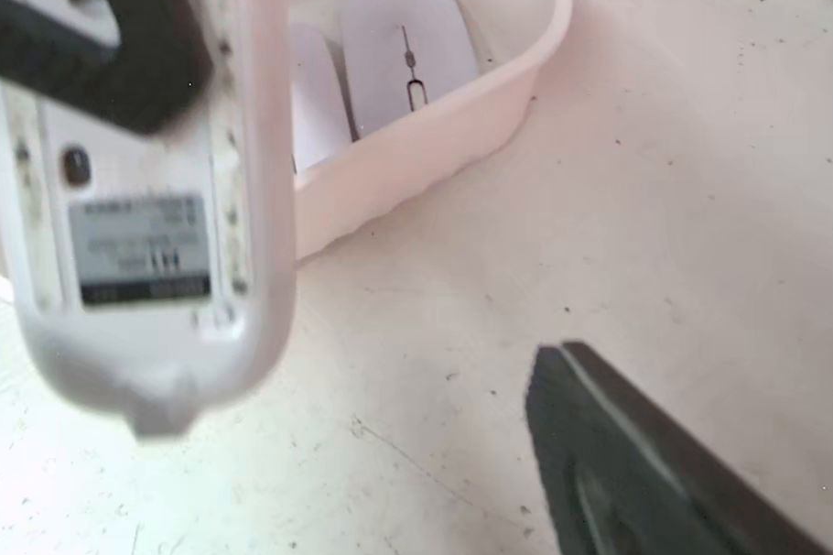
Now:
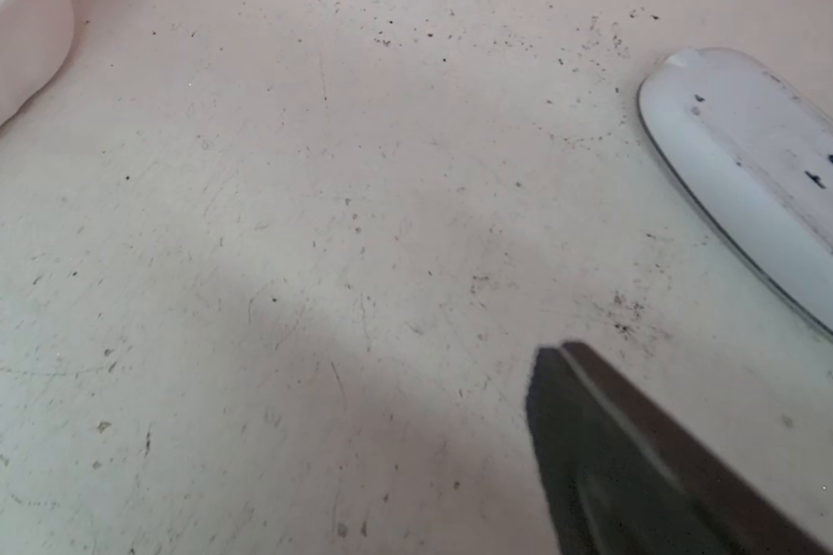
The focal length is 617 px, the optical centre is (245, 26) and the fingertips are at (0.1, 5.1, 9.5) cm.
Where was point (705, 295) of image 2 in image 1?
out of view
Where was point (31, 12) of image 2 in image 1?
[510, 93]
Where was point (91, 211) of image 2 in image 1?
[518, 327]
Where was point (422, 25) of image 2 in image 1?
out of view
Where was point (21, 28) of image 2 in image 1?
[494, 106]
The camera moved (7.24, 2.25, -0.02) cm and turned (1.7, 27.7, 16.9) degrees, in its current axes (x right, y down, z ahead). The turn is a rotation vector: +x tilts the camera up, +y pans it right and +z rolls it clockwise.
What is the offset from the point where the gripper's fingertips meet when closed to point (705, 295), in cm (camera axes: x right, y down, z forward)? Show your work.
In image 1: out of view, so can't triangulate
Estimated depth ≈ 20.6 cm
Right of the camera ≈ 15.5 cm
Down from the camera ≈ 8.4 cm
Offset = (right, down, depth) - fingertips = (15.5, 8.4, 20.6) - (0.1, 5.1, 9.5) = (15.4, 3.3, 11.1) cm
Between the fingers? no
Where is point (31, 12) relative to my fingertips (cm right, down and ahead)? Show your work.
In image 1: (510, 93)
Lens distortion: small
Without the rotation = (510, 93) rotated by (-1.7, -27.7, -16.9) degrees = (211, 74)
Disparity in x = 211 - 31 = 180 px
Pixels from centre = 211 - 245 = -34 px
Depth = (focal length × move right - pixels from centre × move ahead) / disparity = (617 × 7.24 - (-34) × (-0.02)) / 180 = (4467.08 - 0.68) / 180 = 4466.4 / 180 = 24.8 cm
Right of the camera = (x - centre x) × depth / focal length = (31 - 245) × 24.8 / 617 = -8.6 cm
Down from the camera = (y - centre y) × depth / focal length = (12 - 26) × 24.8 / 617 = -0.6 cm
Offset = (right, down, depth) - fingertips = (-8.6, -0.6, 24.8) - (0.1, 5.1, 9.5) = (-8.7, -5.7, 15.3) cm
Between the fingers? no
